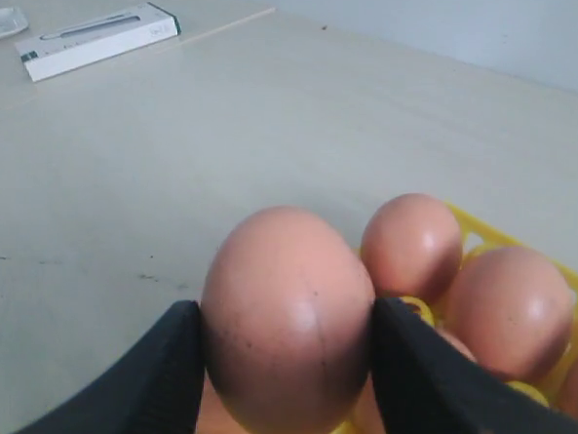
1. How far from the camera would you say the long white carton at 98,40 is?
Its depth is about 59.7cm.
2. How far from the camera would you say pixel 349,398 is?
Its depth is about 11.1cm.
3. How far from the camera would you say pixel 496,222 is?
Its depth is about 29.2cm.
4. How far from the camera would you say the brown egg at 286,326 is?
Its depth is about 10.2cm.
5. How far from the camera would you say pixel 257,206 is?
Its depth is about 33.4cm.
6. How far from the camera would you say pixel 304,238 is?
Its depth is about 11.2cm.
